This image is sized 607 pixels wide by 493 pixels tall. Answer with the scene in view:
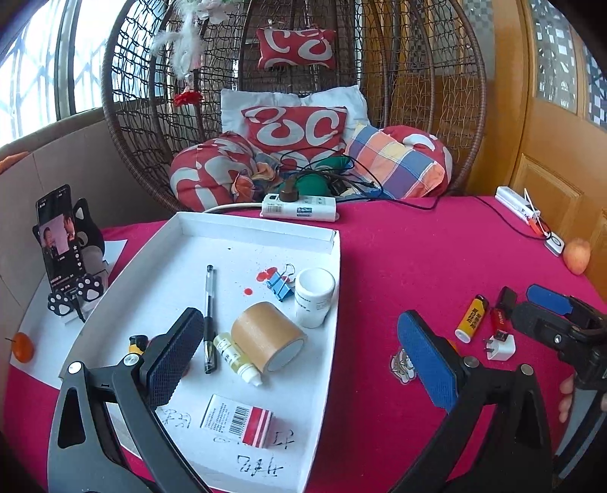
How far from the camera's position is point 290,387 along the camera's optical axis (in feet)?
0.599

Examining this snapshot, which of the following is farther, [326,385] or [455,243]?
[455,243]

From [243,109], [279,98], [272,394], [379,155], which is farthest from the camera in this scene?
[279,98]

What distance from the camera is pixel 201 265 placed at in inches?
11.80

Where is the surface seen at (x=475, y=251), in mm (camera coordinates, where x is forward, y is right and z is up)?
(328, 308, -7)

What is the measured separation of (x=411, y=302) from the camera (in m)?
0.258

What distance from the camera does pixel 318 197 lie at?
0.406 metres

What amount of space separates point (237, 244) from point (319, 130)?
0.602 meters

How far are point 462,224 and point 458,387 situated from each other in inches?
17.76

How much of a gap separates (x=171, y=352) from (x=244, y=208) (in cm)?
36.7

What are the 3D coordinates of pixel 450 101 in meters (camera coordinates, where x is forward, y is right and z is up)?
(0.514, 0.472, 0.461)

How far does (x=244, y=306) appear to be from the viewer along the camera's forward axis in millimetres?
252

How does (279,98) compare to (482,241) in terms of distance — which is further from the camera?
(279,98)

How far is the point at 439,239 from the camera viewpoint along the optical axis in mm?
355

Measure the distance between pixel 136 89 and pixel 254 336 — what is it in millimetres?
626

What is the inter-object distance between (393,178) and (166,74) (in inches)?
28.51

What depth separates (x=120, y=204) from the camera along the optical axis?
1.781 ft

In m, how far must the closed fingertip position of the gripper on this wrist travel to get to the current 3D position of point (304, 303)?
0.077

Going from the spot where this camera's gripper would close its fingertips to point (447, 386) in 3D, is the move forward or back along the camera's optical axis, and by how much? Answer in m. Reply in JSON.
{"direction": "back", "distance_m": 0.073}

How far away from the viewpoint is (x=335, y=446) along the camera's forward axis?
5.47 inches

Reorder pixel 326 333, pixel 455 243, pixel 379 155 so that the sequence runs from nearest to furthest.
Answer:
1. pixel 326 333
2. pixel 455 243
3. pixel 379 155

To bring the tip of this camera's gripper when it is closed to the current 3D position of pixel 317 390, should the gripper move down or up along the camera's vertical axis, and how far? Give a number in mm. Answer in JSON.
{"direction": "down", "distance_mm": 90}

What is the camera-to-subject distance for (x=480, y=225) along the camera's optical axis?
0.389m

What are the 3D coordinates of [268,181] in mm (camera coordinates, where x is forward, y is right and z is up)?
(571, -82, 169)

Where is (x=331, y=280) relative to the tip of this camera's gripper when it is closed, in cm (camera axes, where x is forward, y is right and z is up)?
(7.9, 2.8, 0.6)

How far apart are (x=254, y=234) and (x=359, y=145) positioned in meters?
0.499

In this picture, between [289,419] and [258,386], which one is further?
[258,386]
